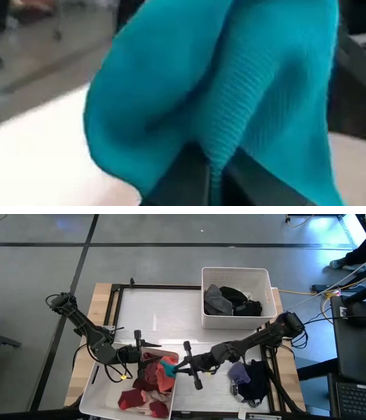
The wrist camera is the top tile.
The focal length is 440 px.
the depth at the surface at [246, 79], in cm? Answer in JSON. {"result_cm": 9.8}
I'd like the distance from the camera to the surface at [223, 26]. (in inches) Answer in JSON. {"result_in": 3.9}
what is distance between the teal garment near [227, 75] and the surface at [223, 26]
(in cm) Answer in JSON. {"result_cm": 1.1}
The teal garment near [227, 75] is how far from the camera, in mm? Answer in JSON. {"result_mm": 99}
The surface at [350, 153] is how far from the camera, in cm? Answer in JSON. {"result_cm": 42.4}
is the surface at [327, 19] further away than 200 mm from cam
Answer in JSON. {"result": false}
